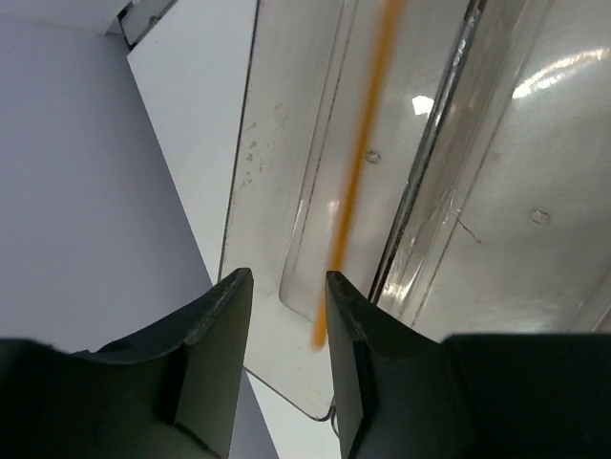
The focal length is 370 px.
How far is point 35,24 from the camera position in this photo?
0.860ft

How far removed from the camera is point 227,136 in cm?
24.4

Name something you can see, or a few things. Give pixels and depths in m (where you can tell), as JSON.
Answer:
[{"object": "clear divided tray", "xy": [535, 143]}, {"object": "blurred orange chopstick", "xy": [355, 183], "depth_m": 0.197}]

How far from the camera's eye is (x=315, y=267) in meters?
0.226

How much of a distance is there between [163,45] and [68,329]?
20.0 cm

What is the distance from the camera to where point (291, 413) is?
10.93 inches

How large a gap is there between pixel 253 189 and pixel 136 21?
16.4 centimetres

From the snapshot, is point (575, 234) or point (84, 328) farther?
point (84, 328)

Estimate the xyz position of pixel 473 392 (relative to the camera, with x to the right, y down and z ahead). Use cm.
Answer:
(1.4, 1.3, 3.1)

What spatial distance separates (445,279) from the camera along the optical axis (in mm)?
184

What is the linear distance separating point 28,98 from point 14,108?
0.042 ft

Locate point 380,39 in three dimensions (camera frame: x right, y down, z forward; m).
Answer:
(0.037, -0.091, 0.172)

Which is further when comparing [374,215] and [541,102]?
[374,215]

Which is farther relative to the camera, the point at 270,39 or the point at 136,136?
the point at 136,136

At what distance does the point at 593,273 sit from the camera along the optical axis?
0.148 metres

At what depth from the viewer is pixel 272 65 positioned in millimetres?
208

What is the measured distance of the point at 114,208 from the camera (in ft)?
0.914
